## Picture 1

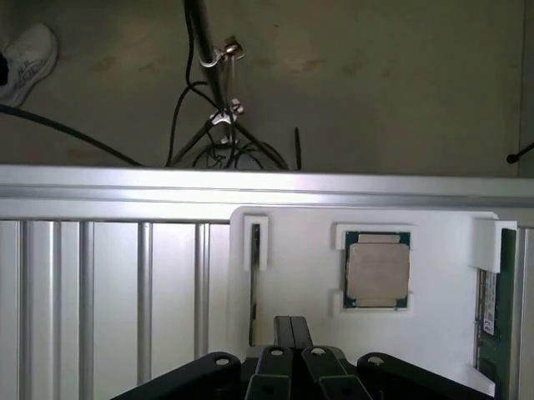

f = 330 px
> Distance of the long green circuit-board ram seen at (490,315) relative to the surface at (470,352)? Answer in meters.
0.035 m
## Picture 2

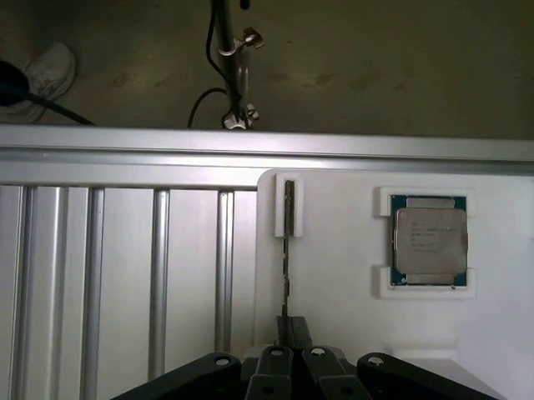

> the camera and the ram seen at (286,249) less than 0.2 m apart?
yes
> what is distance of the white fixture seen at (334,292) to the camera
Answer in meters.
0.195 m
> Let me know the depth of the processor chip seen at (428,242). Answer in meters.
0.186 m
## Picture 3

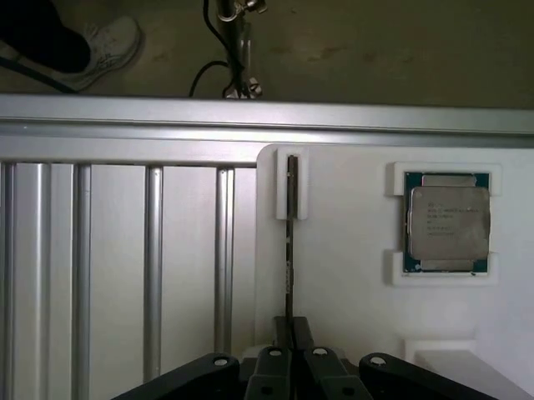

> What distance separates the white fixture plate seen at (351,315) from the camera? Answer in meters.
0.181 m
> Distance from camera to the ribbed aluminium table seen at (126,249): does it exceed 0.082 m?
yes
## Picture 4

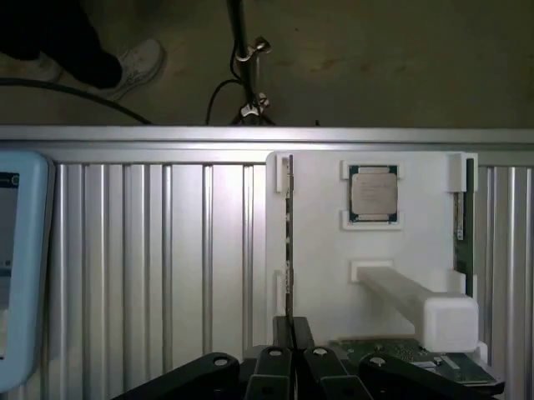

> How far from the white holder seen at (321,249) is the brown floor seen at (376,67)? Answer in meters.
1.077 m
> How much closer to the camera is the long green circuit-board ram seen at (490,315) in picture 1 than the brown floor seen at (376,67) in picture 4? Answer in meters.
0.956 m
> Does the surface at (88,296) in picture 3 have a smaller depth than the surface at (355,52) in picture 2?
yes
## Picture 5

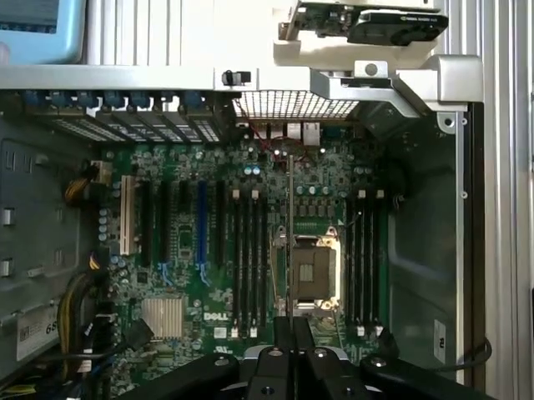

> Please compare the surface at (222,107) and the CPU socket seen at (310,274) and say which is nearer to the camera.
the surface at (222,107)
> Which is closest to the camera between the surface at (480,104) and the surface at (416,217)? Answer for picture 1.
the surface at (416,217)
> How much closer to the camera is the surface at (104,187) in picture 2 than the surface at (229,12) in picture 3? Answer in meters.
0.147 m
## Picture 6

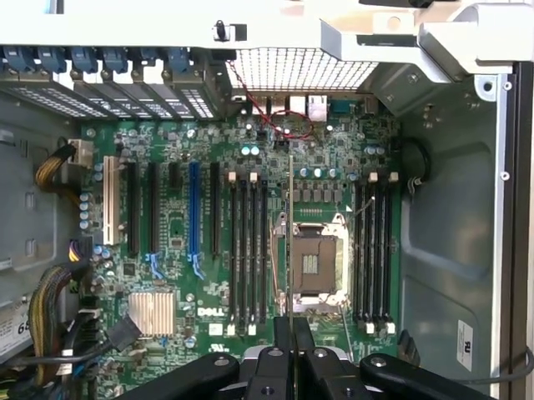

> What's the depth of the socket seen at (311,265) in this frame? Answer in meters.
0.334 m
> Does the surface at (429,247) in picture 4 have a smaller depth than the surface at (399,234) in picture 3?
no
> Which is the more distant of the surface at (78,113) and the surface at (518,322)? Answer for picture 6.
the surface at (78,113)
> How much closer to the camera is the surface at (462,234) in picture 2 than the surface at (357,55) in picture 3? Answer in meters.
0.864 m
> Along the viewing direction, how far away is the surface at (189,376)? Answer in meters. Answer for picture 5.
0.092 m
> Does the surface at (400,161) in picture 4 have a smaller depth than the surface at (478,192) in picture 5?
no
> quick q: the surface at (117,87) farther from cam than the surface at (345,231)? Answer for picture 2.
yes
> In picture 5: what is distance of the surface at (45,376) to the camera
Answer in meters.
0.313 m
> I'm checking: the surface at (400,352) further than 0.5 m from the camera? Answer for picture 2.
no
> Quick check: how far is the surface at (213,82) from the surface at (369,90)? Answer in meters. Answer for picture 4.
0.562 m
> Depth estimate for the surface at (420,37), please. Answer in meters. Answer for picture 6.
0.194 m
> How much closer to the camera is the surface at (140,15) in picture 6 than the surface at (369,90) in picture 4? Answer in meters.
0.999 m
